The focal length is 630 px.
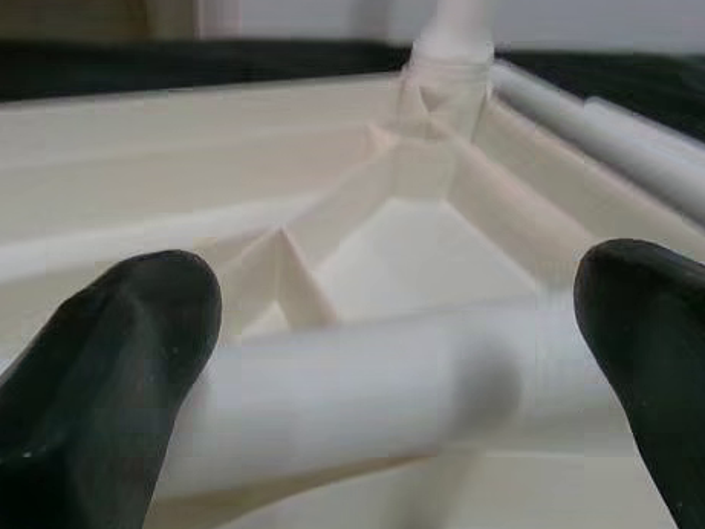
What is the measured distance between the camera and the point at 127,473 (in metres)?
0.070

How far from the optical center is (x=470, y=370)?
4.84 inches

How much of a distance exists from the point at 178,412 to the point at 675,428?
67 mm

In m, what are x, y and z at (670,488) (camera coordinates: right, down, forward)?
(0.040, 0.028, 0.079)

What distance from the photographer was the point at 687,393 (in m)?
0.074

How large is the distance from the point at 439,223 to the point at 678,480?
0.701 feet

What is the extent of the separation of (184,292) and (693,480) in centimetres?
7.0

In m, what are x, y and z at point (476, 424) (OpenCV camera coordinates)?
(0.026, 0.033, 0.129)

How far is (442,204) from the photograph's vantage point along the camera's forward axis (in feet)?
0.982

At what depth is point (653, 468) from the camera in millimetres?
83

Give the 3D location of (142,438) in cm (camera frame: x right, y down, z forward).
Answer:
(-2.5, 2.0, 7.3)

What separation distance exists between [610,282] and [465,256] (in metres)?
0.173

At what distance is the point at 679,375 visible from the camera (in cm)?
7.6

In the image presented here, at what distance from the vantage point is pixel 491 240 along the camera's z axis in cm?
27.6

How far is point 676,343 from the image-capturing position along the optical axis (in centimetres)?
7.6

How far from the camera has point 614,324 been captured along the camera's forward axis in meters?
0.093

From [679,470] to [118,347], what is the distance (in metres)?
0.068
